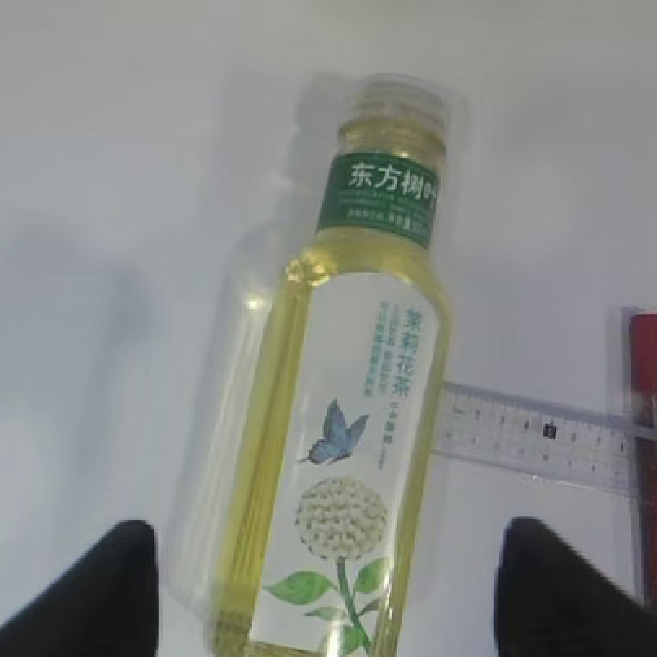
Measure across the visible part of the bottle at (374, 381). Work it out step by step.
Physical size ≈ 6.0 cm
Edges: (259, 362), (439, 393)
Size in the image = √((439 - 259)² + (393 - 362)²) = 183 px
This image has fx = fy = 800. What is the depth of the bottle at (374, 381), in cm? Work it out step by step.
Depth = focal length · physical size / size in the image = 800 · 6.0 / 183 = 26.2 cm
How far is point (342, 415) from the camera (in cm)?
24.9
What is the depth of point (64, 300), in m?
0.297
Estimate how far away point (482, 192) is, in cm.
33.8
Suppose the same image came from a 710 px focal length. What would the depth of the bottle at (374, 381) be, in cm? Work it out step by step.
Depth = focal length · physical size / size in the image = 710 · 6.0 / 183 = 23.3 cm
